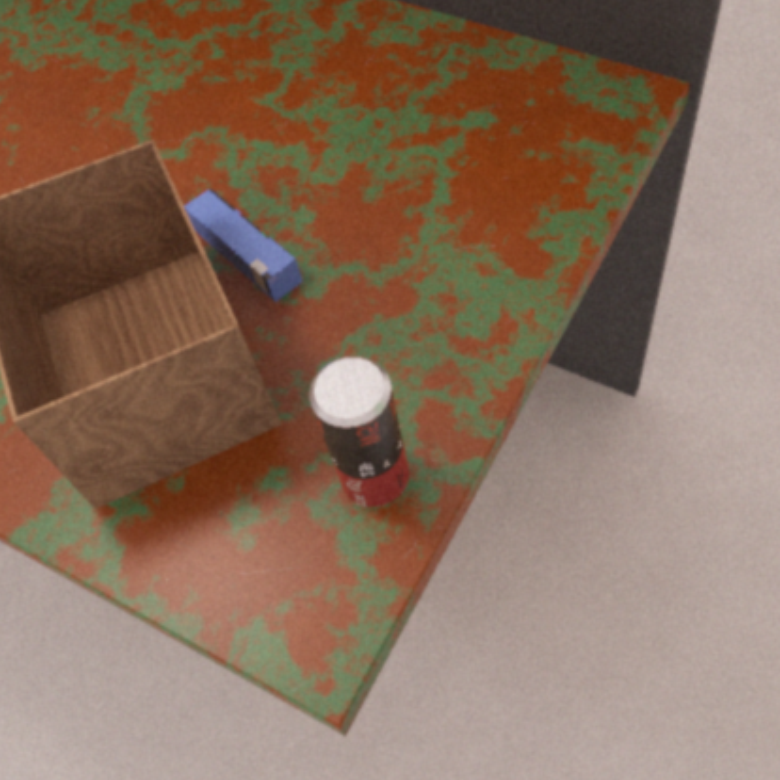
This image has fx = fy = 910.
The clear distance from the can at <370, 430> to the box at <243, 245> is 170 mm.
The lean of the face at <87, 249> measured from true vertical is 0°.
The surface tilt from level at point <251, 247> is 1°.
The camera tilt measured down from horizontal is 58°.
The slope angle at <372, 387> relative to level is 1°.
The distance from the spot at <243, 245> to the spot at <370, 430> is 282 mm.
